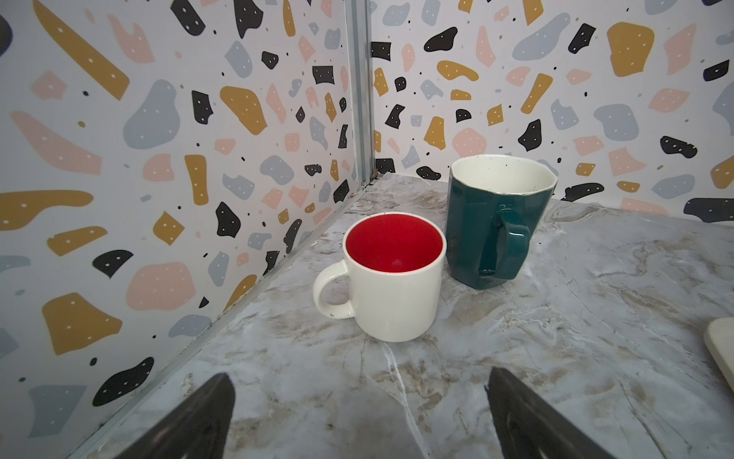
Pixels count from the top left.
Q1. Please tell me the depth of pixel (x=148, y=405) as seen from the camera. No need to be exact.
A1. The z-distance from the camera to pixel (x=148, y=405) is 8 inches.

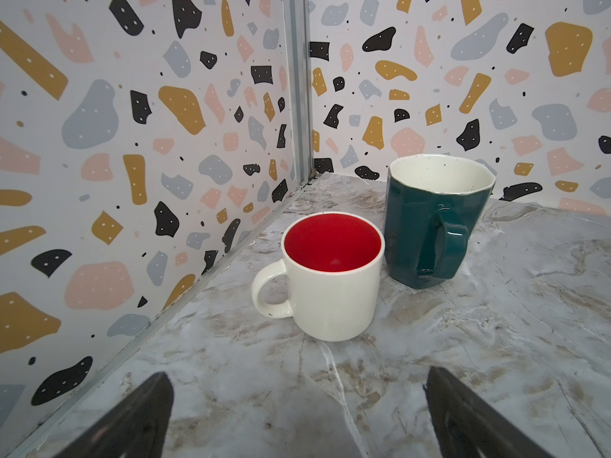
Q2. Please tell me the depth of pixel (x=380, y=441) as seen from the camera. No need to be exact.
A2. The z-distance from the camera to pixel (x=380, y=441) is 7 inches.

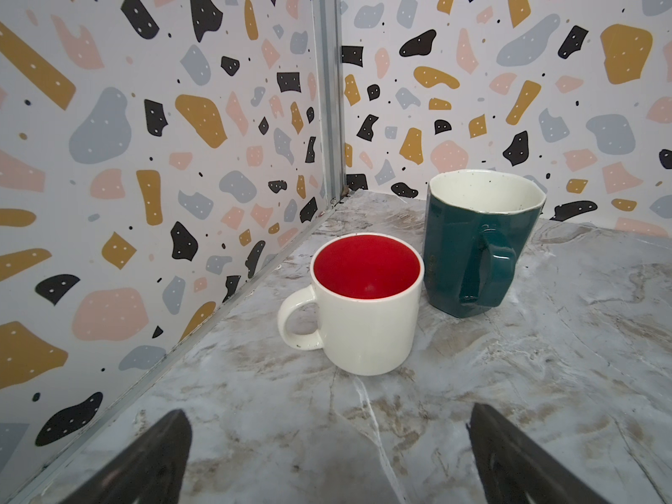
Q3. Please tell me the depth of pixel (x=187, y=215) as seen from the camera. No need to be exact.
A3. The z-distance from the camera to pixel (x=187, y=215) is 12 inches.

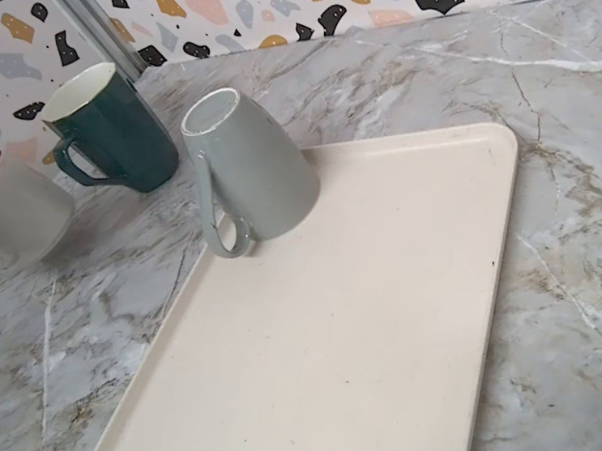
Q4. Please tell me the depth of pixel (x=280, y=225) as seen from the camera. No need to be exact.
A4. The z-distance from the camera to pixel (x=280, y=225) is 19 inches.

